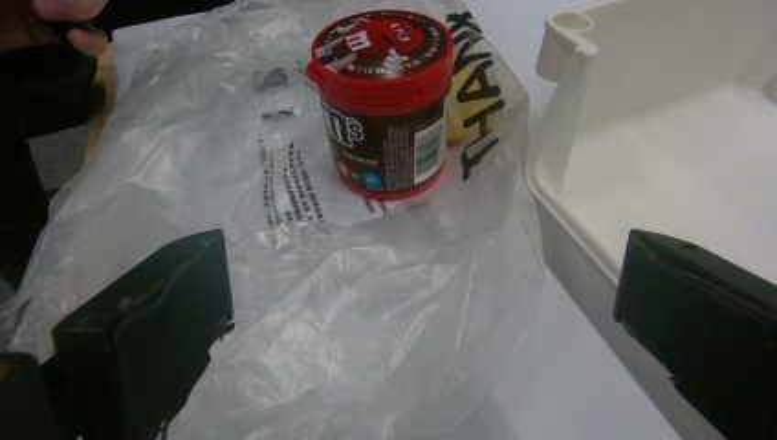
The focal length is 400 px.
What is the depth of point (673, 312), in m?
0.07
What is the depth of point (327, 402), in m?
0.13
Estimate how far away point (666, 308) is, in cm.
7.5
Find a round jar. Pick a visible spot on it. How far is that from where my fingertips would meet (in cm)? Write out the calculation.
Where the fingertips would meet: pixel (418, 250), depth ~ 11.2 cm
Round jar: pixel (382, 52), depth ~ 16.6 cm
Forward = object depth - fingertip depth = 16.6 - 11.2 = 5.4 cm
Right of the fingertips ~ -1.1 cm
Down from the fingertips ~ -7.9 cm
Straight-line distance = sqrt(forward**2 + right**2 + down**2) = sqrt(5.4**2 + (-1.1)**2 + (-7.9)**2) = 9.6 cm
